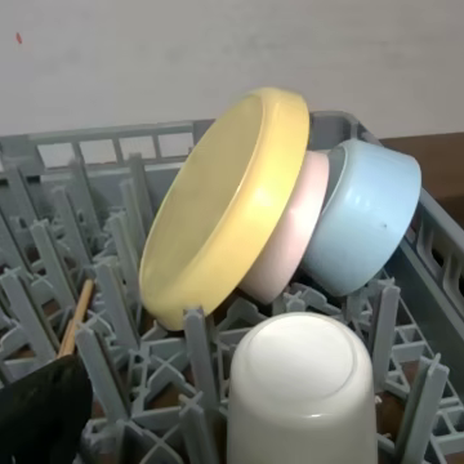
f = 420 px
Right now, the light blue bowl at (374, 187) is 7.5 inches from the gripper tips.
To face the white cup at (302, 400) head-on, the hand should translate 0.3 inches to the right and 2.0 inches down.
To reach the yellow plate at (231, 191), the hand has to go left.
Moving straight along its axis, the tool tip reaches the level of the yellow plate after 5.7 inches.
